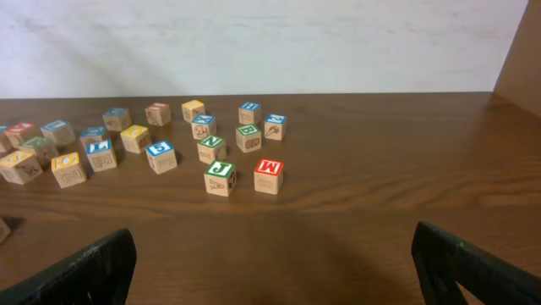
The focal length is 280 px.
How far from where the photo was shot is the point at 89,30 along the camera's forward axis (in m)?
0.52

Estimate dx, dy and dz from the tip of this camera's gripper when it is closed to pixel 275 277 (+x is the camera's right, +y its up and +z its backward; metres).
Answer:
(0.007, -0.081, -0.155)

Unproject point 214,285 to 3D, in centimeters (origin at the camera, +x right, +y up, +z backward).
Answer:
(-4.8, -12.0, -24.4)

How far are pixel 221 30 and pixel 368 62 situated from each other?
32.0 cm

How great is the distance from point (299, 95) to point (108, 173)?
0.40 meters

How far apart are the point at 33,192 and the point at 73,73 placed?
0.32 m

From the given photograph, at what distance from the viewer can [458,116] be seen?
52.8 cm

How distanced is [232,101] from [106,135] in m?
0.25

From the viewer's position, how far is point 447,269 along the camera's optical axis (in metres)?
0.08

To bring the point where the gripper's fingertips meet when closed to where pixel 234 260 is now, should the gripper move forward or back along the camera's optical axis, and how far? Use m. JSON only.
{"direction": "forward", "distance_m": 0.171}

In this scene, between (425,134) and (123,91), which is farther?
(123,91)

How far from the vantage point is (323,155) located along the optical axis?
0.41 m

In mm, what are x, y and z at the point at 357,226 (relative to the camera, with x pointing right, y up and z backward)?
(99, -83, -299)

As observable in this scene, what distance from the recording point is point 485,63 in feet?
2.01

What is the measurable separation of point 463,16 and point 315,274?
1.998ft

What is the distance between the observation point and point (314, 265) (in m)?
0.26

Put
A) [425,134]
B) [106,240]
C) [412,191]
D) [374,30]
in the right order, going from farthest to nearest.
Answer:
[374,30]
[425,134]
[412,191]
[106,240]

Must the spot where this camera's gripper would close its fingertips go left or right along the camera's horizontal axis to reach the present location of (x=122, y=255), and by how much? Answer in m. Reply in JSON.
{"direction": "left", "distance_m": 0.046}

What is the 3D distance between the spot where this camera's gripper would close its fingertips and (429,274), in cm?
5.3

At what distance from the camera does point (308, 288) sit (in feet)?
0.79

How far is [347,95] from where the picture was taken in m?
0.61

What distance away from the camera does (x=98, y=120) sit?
0.50 m

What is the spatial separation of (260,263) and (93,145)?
0.29m

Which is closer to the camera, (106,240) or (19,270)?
(106,240)

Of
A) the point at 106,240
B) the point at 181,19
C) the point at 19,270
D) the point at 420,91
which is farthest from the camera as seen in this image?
the point at 420,91

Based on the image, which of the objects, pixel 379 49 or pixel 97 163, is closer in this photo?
pixel 97 163

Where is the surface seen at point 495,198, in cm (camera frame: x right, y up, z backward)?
(28.2, -5.9, -33.5)
